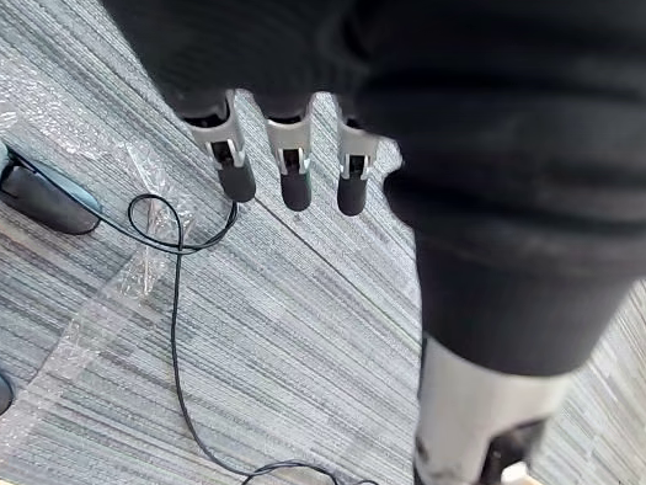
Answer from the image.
- So is the point at (377, 371) further from the camera than 200 cm, would you say?
- no
- So is the point at (623, 414) further from the camera than 80 cm, would you say?
- yes
- So is the point at (615, 287) further from the camera than 9.8 cm, would you say?
- no
- So is the point at (273, 68) further from the camera than 3 cm, would you say?
- yes
- So is the point at (23, 81) further from the camera than 100 cm, would you say?
- no
- So is the point at (153, 348) further from the camera than 100 cm, would you say?
- no
- Report the depth value at the point at (251, 234). [cm]
- about 64.1 cm
- If I drew a straight line from the point at (23, 81) to the point at (377, 371), how long would it be? [cm]
- about 74.3 cm
